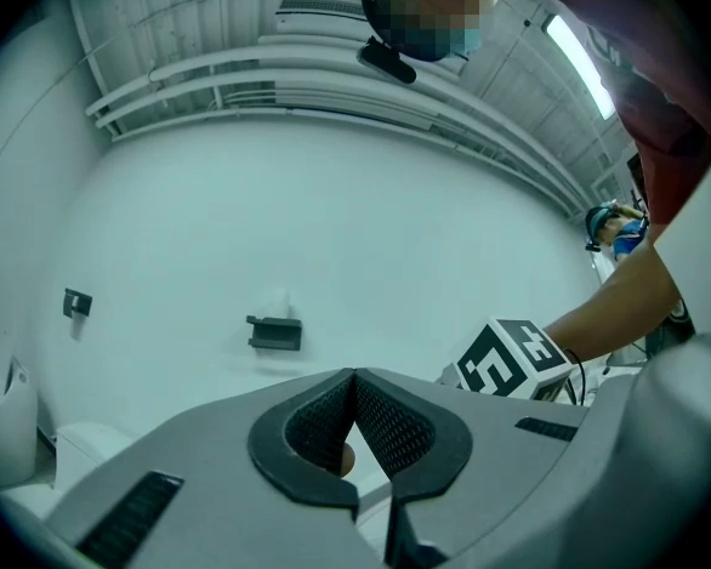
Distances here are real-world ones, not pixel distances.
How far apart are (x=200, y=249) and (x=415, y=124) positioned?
1.729 meters

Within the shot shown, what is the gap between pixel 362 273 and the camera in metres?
0.746

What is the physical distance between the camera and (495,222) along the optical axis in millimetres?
1127

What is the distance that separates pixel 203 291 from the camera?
1.890 feet

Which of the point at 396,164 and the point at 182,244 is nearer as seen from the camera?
the point at 182,244

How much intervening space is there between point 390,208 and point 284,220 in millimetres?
534

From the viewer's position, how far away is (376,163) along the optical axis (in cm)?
103.1

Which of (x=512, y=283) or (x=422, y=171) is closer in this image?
(x=512, y=283)

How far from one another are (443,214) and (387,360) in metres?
0.881

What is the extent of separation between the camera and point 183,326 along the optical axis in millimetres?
517

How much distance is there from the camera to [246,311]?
59.8cm

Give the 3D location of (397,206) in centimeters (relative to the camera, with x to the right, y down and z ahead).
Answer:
(22.6, -41.5, 92.5)

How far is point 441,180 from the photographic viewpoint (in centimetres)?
113.1

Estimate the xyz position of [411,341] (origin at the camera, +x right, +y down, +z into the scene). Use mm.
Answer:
(222, 225, 694)

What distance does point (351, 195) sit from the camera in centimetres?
88.3

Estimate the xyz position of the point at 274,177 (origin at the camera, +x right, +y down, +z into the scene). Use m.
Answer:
(-0.420, -0.559, 0.826)

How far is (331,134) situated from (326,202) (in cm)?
70.1

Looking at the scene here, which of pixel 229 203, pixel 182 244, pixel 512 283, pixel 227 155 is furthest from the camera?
pixel 512 283

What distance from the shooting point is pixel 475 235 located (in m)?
1.002

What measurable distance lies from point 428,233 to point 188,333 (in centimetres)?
115.6

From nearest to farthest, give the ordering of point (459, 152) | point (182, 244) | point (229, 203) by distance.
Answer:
point (182, 244) < point (229, 203) < point (459, 152)

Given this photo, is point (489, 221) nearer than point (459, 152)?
Yes

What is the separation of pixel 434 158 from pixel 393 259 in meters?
1.106
